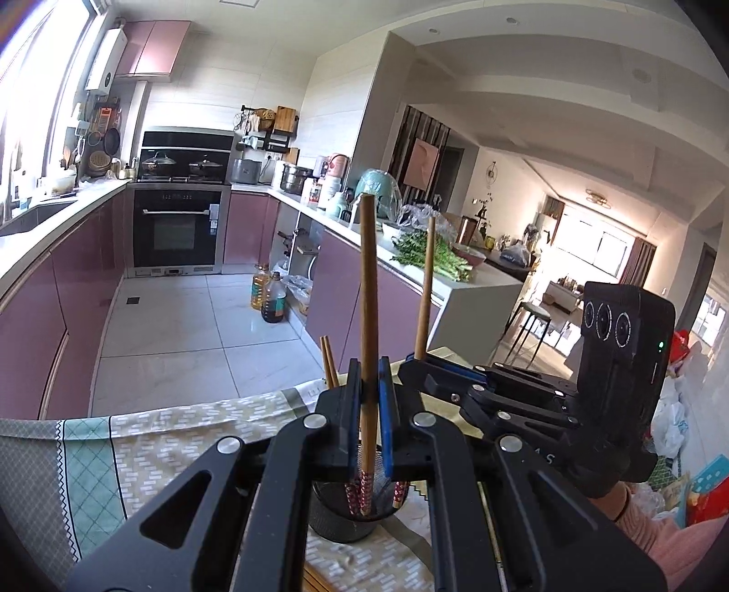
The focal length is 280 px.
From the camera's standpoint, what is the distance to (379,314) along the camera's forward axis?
107.5 centimetres

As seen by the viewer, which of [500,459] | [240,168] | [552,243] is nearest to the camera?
[500,459]

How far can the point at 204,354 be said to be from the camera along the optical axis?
1.35 m

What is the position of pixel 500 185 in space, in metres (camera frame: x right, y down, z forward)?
(2.545, -2.089, 4.656)

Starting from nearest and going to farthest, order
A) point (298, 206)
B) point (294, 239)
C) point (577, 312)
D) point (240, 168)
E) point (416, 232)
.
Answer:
point (416, 232), point (298, 206), point (294, 239), point (240, 168), point (577, 312)

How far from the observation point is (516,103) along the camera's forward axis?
1844mm

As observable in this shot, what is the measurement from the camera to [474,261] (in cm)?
110.4

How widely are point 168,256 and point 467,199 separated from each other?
4330 millimetres

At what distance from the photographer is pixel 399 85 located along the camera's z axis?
1591mm

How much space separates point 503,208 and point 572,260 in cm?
243.0

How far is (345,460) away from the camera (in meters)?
0.07

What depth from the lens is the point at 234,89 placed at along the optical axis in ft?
6.12

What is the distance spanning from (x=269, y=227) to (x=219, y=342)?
1.08 meters

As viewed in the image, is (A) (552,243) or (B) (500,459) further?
(A) (552,243)

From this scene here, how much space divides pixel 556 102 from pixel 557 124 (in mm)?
1025

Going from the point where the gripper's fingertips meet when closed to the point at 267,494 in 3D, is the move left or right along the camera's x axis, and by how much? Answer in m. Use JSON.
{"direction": "left", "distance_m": 0.022}

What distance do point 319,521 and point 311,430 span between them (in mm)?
221

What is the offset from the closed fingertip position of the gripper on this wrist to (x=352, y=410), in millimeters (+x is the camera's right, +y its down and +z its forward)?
(-4, 3, -44)

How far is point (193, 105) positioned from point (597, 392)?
2.92m

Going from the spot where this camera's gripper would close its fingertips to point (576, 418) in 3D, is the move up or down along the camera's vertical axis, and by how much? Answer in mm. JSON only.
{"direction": "down", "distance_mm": 37}

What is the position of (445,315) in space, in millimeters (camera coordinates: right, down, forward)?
(242, 64, 840)

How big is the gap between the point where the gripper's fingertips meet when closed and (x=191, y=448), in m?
0.28

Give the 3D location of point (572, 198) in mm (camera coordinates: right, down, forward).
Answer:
(4977, -2335, 5157)

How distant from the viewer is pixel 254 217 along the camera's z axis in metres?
2.14

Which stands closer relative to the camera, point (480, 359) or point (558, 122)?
point (480, 359)

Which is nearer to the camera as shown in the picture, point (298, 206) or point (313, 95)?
point (298, 206)

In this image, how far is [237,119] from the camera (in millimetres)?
2037
